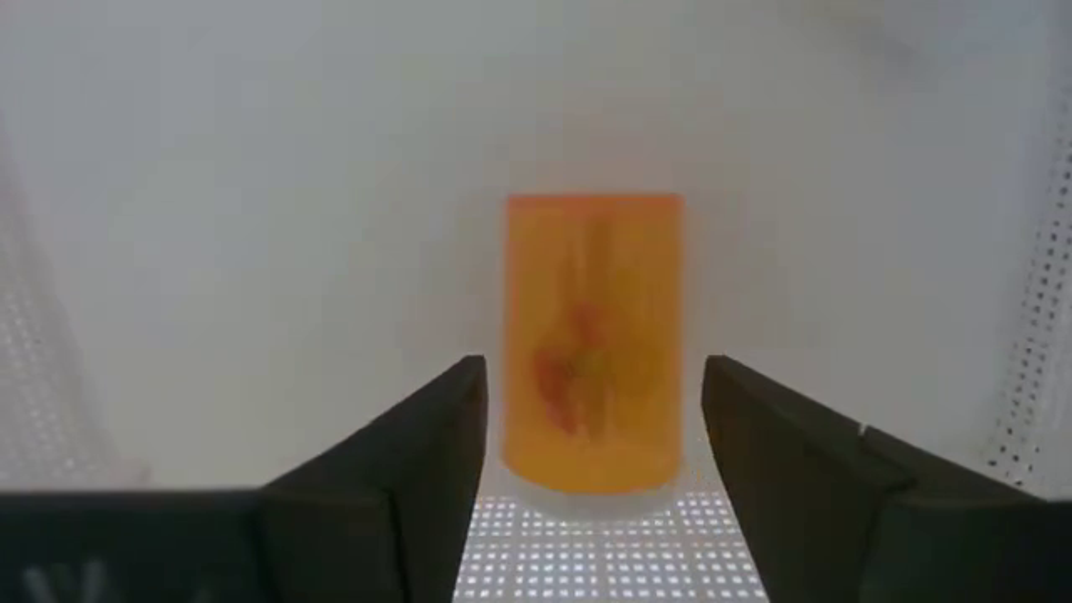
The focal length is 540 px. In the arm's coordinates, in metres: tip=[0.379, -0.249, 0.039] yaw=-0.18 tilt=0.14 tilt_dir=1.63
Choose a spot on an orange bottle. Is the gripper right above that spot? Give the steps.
Orange bottle: pixel (597, 340)
Going straight down, the gripper lands at: (580, 344)
Offset right in the image ≈ 0.004 m
Offset up in the image ≈ 0.001 m
Image right, in the arm's axes = (cos(yaw), sin(yaw)) = (cos(-0.18), sin(-0.18)) = (0.984, -0.179)
Image up, in the arm's axes = (-sin(yaw), cos(yaw)) = (0.179, 0.984)
Move = offset right * image right + offset up * image up = 0.004 * (0.984, -0.179) + 0.001 * (0.179, 0.984) = (0.004, 0.000) m
New position = tip + move = (0.379, -0.249) + (0.004, 0.000) = (0.383, -0.249) m
Length of the move = sqrt(0.004^2 + 0.000^2) = 0.004 m
Lined up (within 0.02 m)? 0.004 < 0.02, so yes
